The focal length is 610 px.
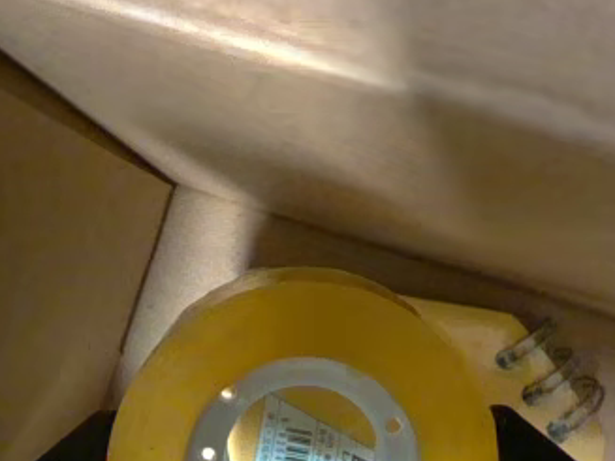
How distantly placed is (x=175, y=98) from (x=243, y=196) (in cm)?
6.0

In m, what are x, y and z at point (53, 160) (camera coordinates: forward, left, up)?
(0.089, 0.038, 0.010)

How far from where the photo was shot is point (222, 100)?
0.064 meters

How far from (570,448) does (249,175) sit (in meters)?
0.083

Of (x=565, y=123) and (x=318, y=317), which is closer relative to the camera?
(x=565, y=123)

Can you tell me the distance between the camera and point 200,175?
120mm

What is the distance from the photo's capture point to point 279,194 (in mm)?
112

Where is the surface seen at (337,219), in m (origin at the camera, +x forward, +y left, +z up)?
(0.121, -0.006, 0.002)

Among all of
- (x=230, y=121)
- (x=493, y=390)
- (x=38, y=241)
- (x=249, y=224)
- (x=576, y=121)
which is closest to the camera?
(x=576, y=121)

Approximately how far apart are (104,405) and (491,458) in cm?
9.3

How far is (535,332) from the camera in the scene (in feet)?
0.422

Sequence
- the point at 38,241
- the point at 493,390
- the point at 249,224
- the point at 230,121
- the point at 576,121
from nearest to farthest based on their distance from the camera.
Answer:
the point at 576,121, the point at 230,121, the point at 38,241, the point at 493,390, the point at 249,224

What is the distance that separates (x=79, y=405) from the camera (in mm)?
127

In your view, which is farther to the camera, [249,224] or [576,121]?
[249,224]

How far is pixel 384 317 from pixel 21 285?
54 millimetres

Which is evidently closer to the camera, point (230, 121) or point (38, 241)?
point (230, 121)

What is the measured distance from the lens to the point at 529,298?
0.135 meters

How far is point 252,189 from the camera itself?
4.57 inches

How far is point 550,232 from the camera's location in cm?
8.0

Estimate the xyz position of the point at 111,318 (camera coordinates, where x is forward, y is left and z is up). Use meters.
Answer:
(0.130, 0.042, -0.019)

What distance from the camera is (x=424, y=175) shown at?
0.233 feet

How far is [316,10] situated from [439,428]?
0.179 ft
